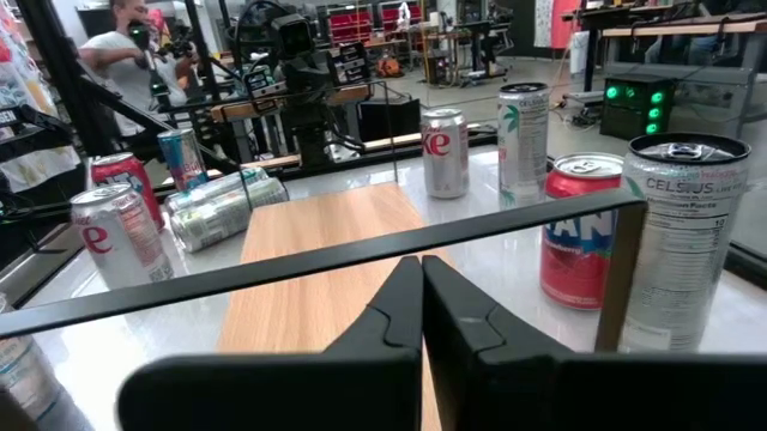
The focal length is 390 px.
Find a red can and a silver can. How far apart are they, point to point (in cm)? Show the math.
Red can: pixel (581, 181), depth ≈ 33.6 cm
Silver can: pixel (523, 97), depth ≈ 43.6 cm
Offset in the image plane ≈ 10.4 cm
Depth offset = 43.6 − 33.6 = 10.0 cm
Total distance = √(offset in the image plane² + depth offset²) = √(10.4² + 10.0²) = 14.4 cm
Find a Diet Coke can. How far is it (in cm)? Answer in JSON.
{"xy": [113, 222], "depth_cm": 38.9}
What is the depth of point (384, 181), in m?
0.676
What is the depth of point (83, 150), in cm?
68.6
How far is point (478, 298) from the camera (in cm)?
8.2
